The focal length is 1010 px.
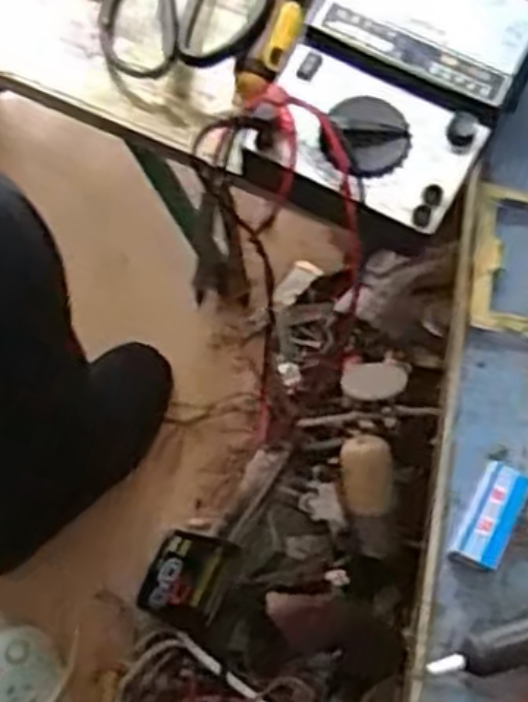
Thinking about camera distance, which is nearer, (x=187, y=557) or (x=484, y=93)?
(x=484, y=93)

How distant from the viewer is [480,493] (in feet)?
1.631

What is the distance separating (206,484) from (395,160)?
20.60 inches

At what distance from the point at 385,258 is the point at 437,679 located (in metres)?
0.509

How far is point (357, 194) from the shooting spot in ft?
1.660

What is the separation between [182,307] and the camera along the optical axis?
1030mm

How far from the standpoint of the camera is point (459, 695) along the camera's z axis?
48.4 centimetres

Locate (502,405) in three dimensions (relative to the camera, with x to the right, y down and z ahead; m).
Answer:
(0.122, 0.028, 0.524)

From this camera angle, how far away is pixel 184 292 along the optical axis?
1.034 m

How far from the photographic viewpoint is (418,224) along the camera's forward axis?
0.504 metres

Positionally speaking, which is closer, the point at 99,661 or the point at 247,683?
the point at 247,683

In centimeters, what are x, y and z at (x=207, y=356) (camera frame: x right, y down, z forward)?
(-5.8, 0.6, 102.1)

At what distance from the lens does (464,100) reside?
1.703ft

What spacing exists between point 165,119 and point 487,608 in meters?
0.307

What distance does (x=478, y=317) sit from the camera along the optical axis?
0.533 metres

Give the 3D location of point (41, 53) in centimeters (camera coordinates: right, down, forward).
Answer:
(-12.8, -17.1, 57.0)

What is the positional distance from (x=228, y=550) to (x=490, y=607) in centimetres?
43.9

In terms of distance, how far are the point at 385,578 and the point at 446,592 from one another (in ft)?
1.324

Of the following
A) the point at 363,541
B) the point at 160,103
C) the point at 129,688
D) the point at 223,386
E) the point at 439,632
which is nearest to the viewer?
the point at 439,632

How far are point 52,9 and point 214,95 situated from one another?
0.111 m

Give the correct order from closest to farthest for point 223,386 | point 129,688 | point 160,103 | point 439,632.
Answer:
point 439,632, point 160,103, point 129,688, point 223,386

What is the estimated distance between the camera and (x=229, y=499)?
964 mm
